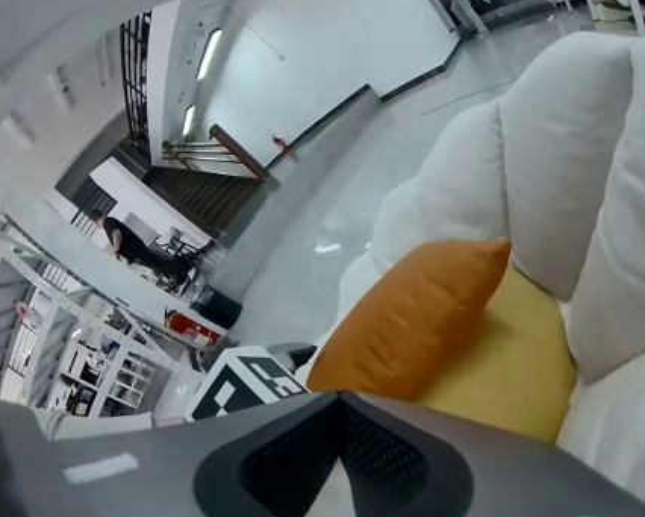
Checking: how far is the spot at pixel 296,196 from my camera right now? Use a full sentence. From the viewpoint of this photo, the spot at pixel 296,196 is 218 cm away.
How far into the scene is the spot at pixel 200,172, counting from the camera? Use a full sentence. From the viewpoint of this photo, the spot at pixel 200,172 is 455 cm away.
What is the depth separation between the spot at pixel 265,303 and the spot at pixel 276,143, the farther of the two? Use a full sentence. The spot at pixel 276,143 sits deeper in the scene than the spot at pixel 265,303, by 329 cm.
